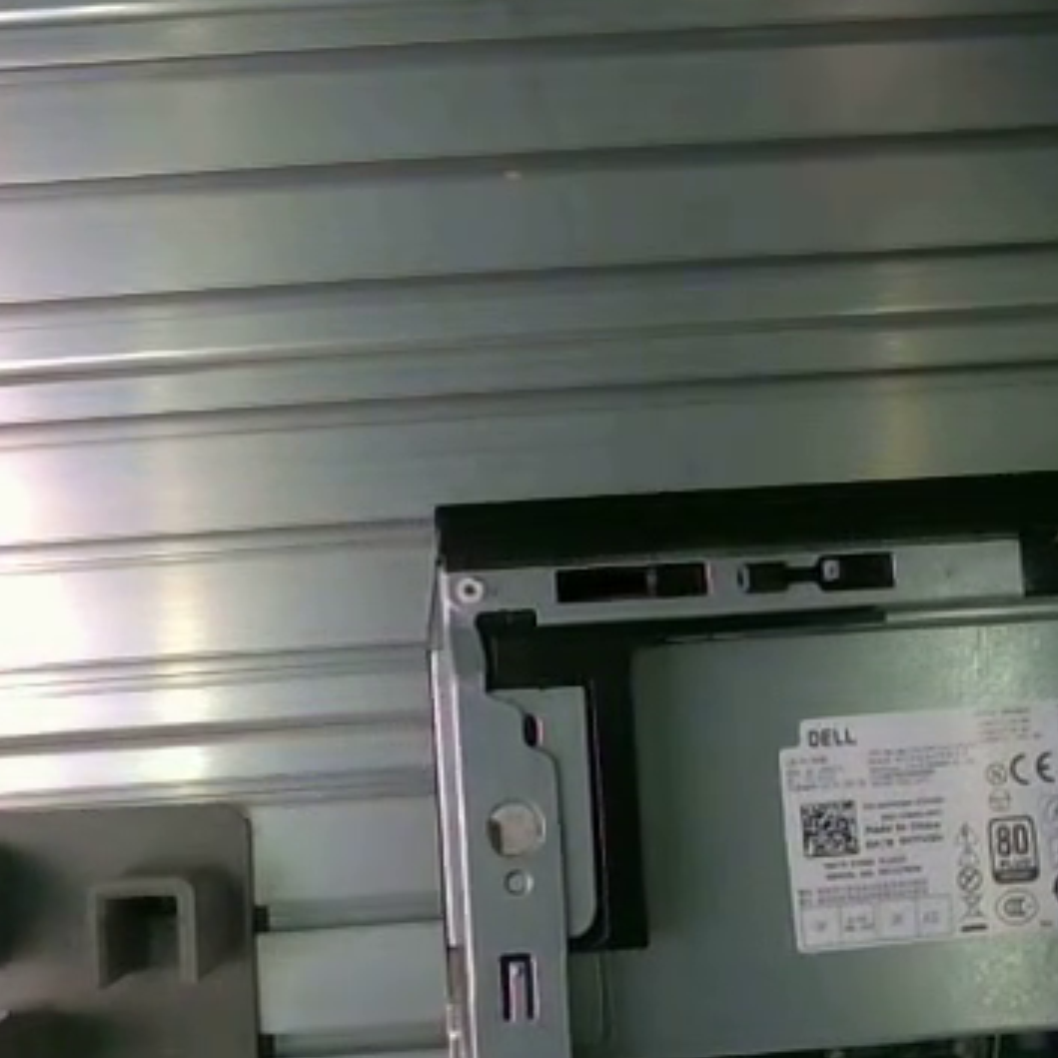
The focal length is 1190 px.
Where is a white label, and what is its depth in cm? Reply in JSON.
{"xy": [1026, 816], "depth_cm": 21.8}
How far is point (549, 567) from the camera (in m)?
0.21
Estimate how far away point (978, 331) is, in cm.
38.8
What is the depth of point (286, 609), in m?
0.38
